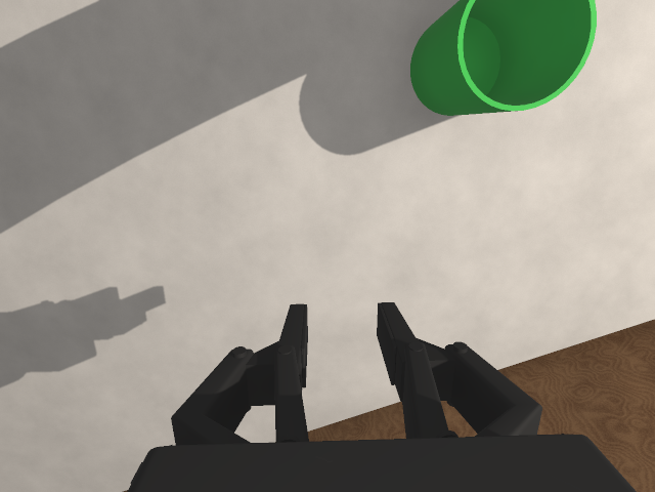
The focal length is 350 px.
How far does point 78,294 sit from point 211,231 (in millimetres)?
155

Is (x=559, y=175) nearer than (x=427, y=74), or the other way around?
(x=427, y=74)

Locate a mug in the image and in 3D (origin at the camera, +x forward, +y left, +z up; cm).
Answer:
(501, 54), at (29.3, -14.4, 15.8)

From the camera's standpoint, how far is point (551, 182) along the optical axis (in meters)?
0.34

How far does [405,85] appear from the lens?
1.000 ft

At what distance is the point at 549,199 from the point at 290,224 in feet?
0.82

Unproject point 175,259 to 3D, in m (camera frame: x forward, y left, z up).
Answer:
(0.350, 0.150, -0.014)

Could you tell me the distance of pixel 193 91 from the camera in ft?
0.99

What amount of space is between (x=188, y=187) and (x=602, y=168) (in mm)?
386

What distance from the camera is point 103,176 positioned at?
0.32 m

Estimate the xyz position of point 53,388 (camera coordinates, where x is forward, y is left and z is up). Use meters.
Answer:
(0.395, 0.304, -0.159)

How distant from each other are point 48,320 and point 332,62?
37.9 cm

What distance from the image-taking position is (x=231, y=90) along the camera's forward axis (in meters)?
0.30

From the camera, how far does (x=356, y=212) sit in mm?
340

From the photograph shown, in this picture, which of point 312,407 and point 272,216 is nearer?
point 272,216

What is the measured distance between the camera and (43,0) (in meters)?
0.28

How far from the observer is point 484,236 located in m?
0.35

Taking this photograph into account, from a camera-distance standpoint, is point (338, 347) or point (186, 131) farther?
point (338, 347)
